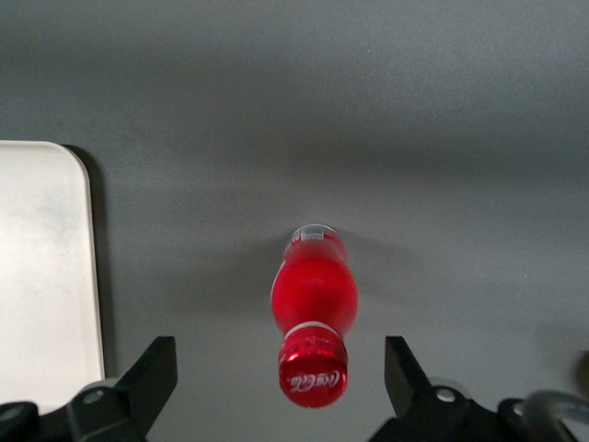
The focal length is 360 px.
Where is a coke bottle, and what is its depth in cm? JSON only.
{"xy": [314, 298], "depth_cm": 16.4}
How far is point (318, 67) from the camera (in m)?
0.280
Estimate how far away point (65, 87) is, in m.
0.288
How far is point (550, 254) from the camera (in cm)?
30.2
